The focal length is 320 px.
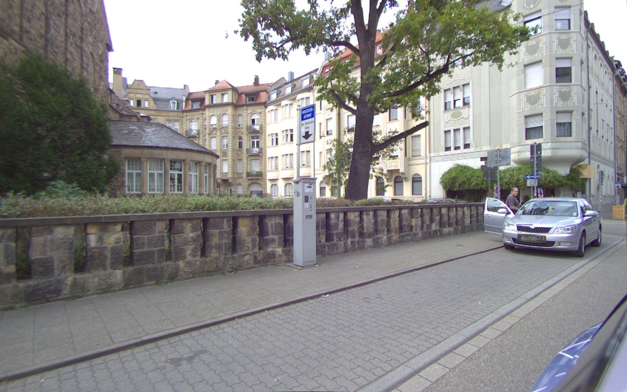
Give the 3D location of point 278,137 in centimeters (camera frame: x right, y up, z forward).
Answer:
(-464, 798, 4921)

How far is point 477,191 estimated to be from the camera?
86.9 ft

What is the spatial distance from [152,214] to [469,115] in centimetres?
2832

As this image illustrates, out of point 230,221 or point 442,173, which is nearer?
point 230,221

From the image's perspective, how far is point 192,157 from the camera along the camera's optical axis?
83.7ft

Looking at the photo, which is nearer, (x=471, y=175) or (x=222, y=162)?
(x=471, y=175)

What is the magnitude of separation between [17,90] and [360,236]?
1094cm

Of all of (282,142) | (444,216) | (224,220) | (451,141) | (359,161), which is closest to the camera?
(224,220)

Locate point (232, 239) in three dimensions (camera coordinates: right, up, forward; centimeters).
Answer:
(-144, -85, 607)

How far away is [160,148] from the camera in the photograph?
78.9 feet

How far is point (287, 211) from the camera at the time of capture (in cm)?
685

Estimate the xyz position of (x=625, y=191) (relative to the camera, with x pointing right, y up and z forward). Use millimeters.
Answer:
(38355, 105, 39287)

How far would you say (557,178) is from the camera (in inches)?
874

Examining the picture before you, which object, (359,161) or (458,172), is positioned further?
(458,172)

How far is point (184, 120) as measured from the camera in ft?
185

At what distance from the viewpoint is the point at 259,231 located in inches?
255

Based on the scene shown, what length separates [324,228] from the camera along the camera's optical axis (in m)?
7.55

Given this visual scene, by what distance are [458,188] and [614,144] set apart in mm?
22773

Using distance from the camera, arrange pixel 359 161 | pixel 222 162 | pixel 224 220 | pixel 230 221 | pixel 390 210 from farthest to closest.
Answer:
pixel 222 162, pixel 359 161, pixel 390 210, pixel 230 221, pixel 224 220

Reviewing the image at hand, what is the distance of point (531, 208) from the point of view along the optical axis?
33.4ft

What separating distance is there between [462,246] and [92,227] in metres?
8.48

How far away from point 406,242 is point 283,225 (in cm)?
440

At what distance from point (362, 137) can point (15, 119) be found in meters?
12.4
